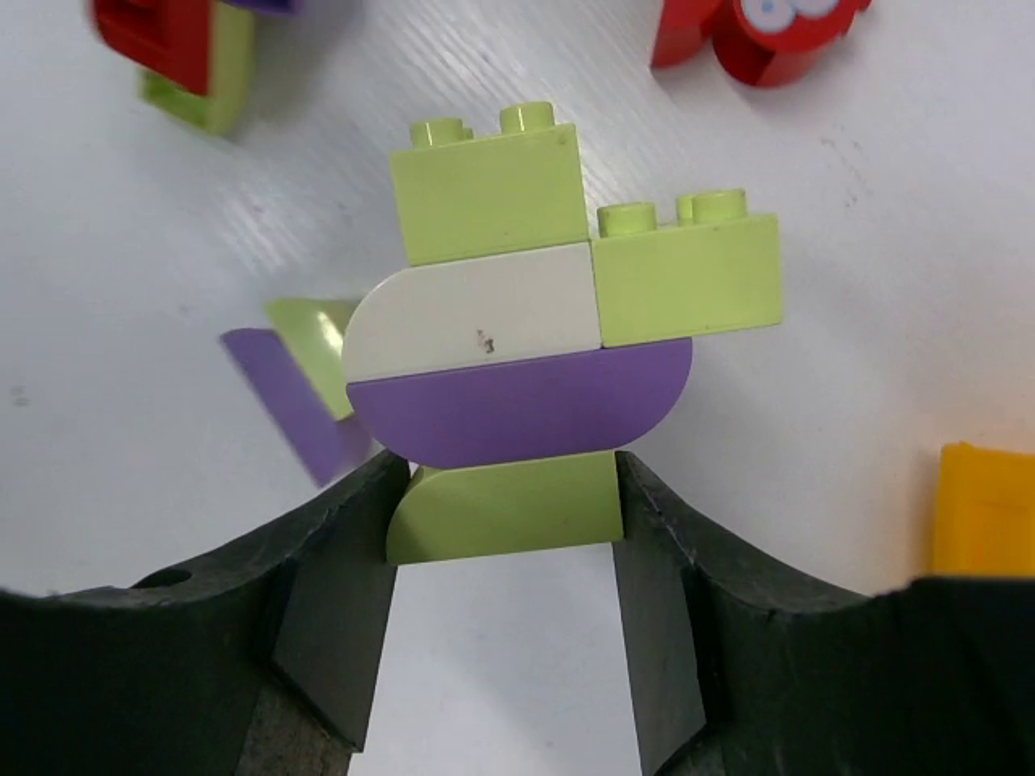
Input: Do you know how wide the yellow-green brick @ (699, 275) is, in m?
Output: I'd say 0.031 metres.
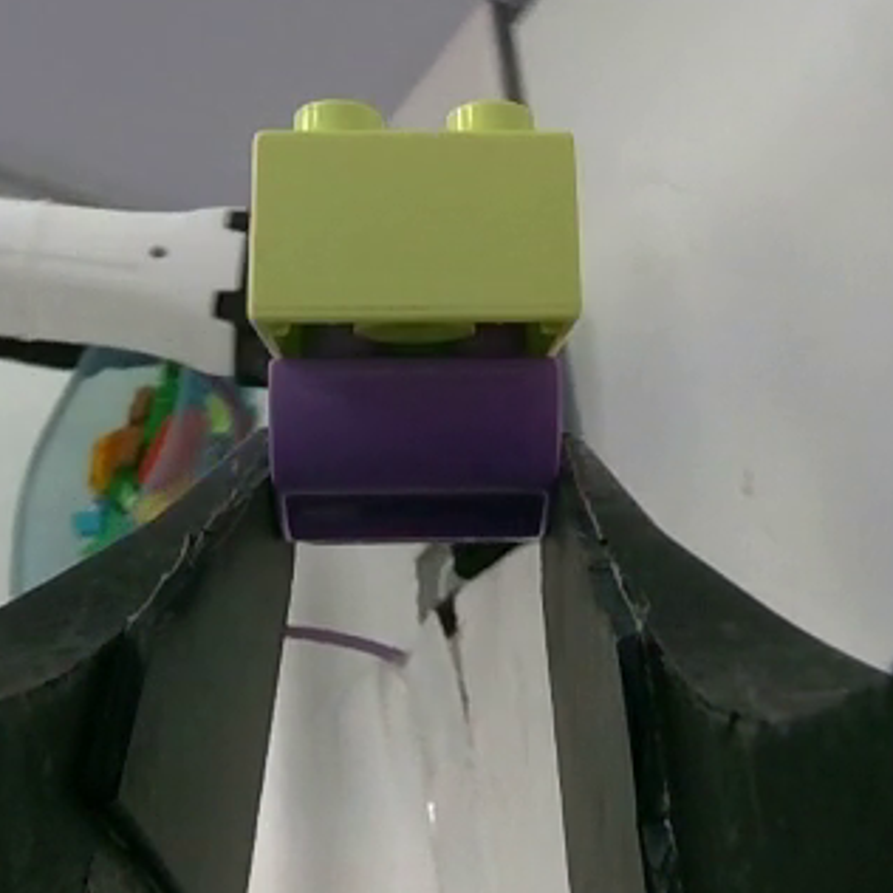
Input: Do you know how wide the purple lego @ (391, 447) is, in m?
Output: I'd say 0.031 metres.
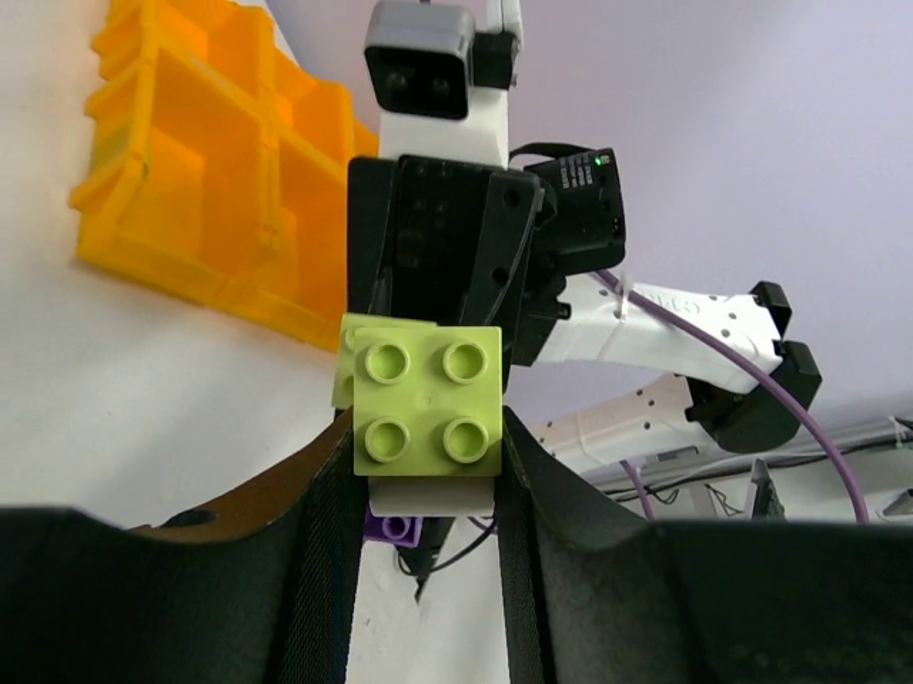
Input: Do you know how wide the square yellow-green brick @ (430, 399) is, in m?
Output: I'd say 0.031 metres.
